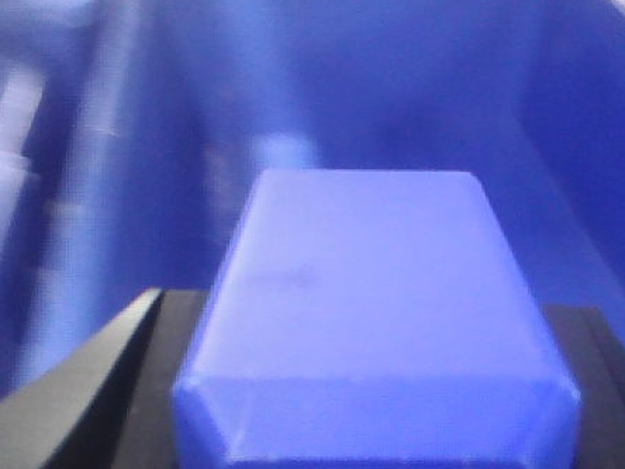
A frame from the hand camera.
Input: Relative to the camera, is the surface at [328, 104] farther off than the surface at [325, 385]? (yes/no)
Output: yes
Input: State how much farther from the camera the surface at [594, 300] is than the surface at [483, 402]. Report lengths in centimetres. Number only.
Output: 41.0
Input: Tell me the distance from the viewpoint to the surface at [259, 313]. Report lengths in centimetres. Number only.
Output: 8.4
Input: What's the depth to the surface at [560, 116], in centimetres? Number only.
Output: 55.8
Input: How far does the surface at [259, 313] sit from the surface at [483, 402], in centimetres? Number only.
Output: 2.8
Input: how far away is the surface at [158, 266] from the camera in this shot
Report lengths in centimetres. Number only.
Output: 41.7
Input: how far the surface at [328, 104] from the surface at [158, 266]
Report lengths in centimetres. Number only.
Output: 26.5
Input: How far is the surface at [560, 116] away from the surface at [325, 385], in centimetres? Number only.
Output: 53.7
